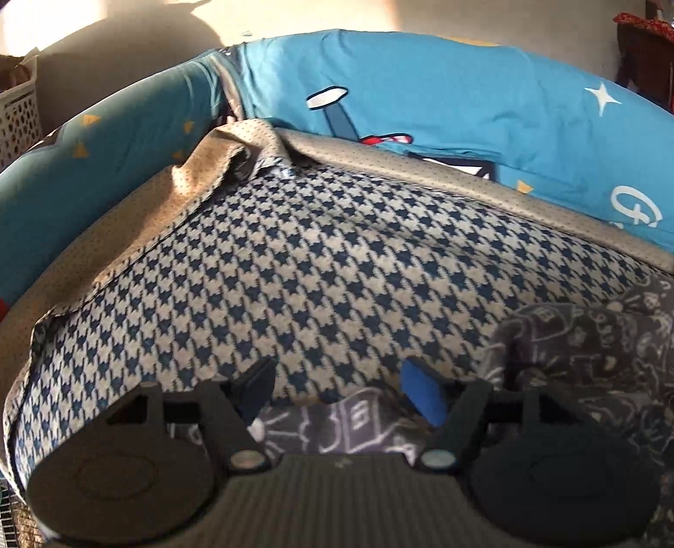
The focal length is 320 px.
**Question:** What distance separates the spot at pixel (x=540, y=152) from the camera? (Unit: centimeters)
**Answer:** That's 28.7 cm.

**Question:** From the spot at pixel (x=382, y=362), how far is the spot at pixel (x=373, y=403)? (Unit: centimeters)
**Answer:** Straight line: 3.9 cm.

**Question:** How far back from the lens is the spot at pixel (x=373, y=403)? (Unit: centimeters)
**Answer:** Estimated at 18.3 cm.

